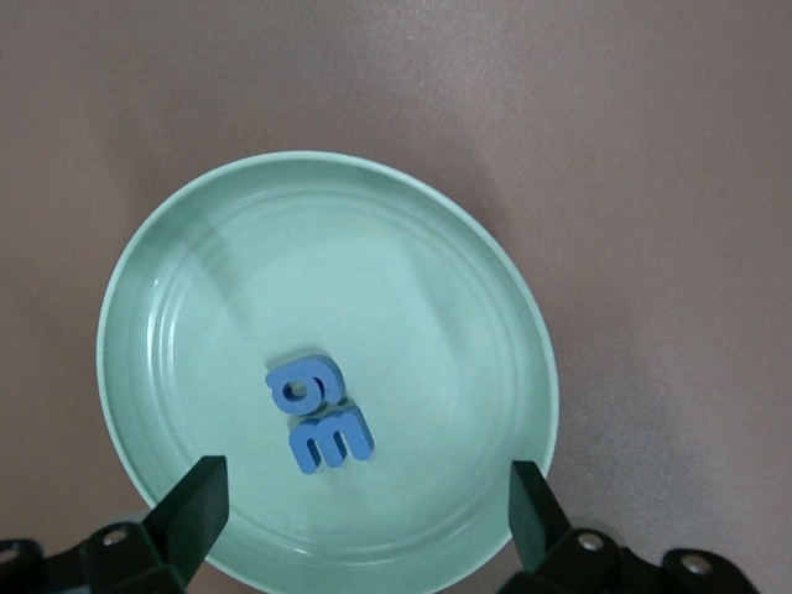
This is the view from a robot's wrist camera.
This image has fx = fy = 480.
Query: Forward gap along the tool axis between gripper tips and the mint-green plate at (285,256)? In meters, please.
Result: 0.054 meters more.
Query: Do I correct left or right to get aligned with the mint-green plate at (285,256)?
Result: For the mint-green plate at (285,256), it's left.
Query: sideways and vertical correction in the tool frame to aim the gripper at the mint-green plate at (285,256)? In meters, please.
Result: The gripper should go 0.040 meters left and 0.078 meters up.
